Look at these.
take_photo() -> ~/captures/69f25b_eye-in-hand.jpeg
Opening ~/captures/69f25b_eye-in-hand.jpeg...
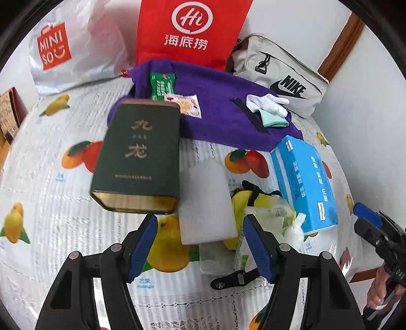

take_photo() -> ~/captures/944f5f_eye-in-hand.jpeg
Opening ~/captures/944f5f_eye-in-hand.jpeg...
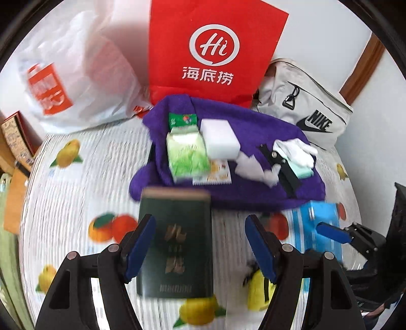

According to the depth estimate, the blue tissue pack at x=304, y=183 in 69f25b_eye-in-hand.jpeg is 7.2 inches from the camera.
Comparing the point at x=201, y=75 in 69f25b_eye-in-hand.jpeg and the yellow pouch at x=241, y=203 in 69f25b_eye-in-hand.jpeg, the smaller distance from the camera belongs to the yellow pouch at x=241, y=203 in 69f25b_eye-in-hand.jpeg.
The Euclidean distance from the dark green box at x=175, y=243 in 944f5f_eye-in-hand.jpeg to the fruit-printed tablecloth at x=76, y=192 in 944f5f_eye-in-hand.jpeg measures 7.5 inches.
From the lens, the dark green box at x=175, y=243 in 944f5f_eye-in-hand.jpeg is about 5.6 inches away.
